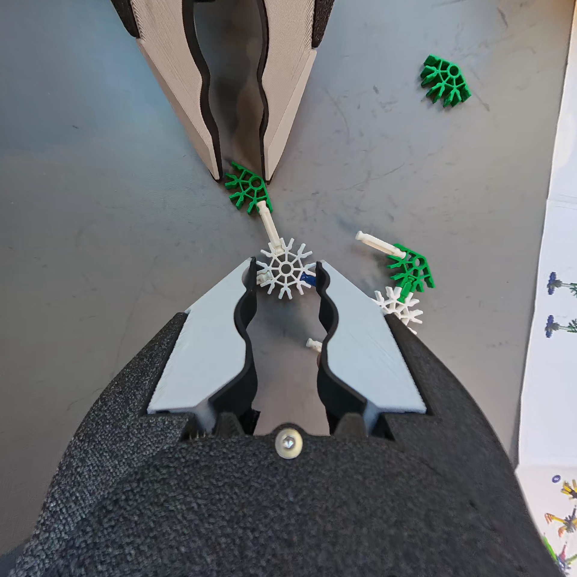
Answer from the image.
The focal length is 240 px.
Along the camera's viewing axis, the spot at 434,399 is 65 millimeters out.
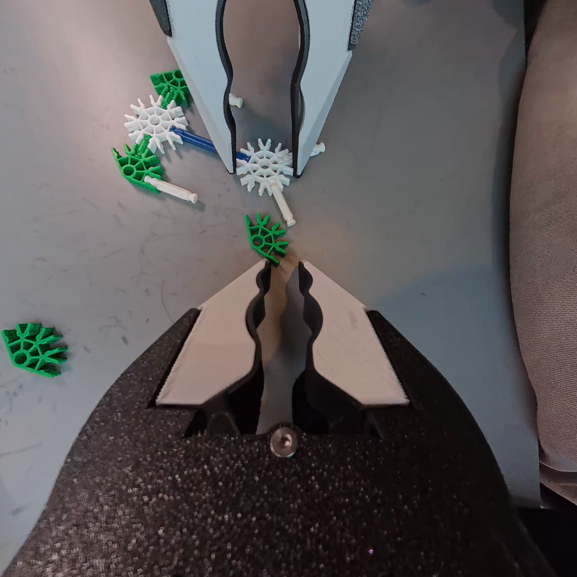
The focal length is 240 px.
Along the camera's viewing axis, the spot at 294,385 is 148 millimeters out.
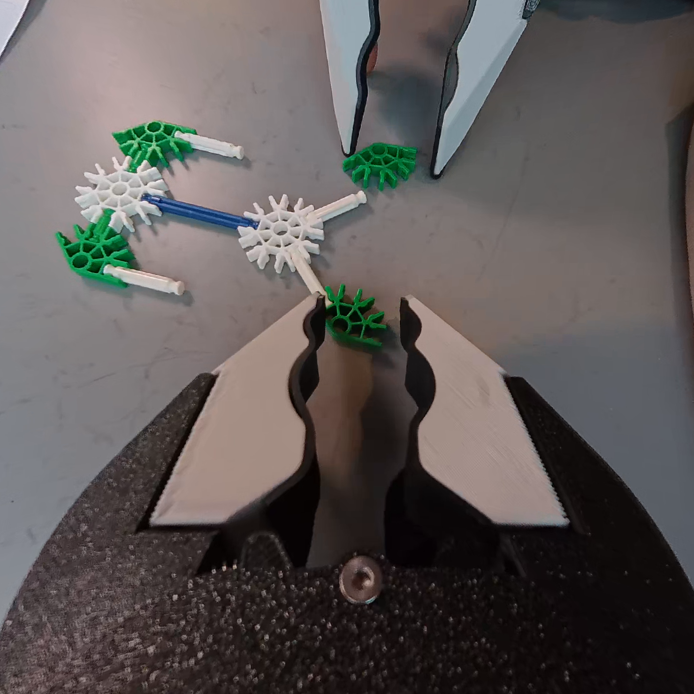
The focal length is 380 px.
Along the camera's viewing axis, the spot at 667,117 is 199 millimeters out.
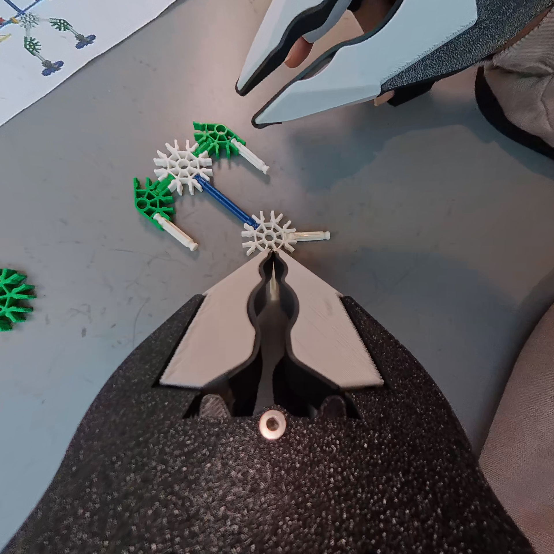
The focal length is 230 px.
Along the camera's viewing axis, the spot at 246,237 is 163 millimeters out.
